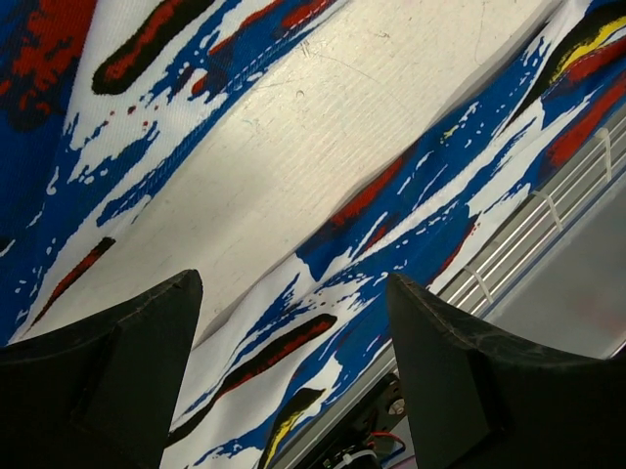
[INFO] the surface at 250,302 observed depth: 22 cm
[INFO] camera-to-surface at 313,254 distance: 22 cm
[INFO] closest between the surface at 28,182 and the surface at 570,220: the surface at 28,182
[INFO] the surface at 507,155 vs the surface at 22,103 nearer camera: the surface at 22,103
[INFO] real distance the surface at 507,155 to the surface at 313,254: 15 cm
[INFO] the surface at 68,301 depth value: 17 cm
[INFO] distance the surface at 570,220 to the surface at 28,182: 43 cm
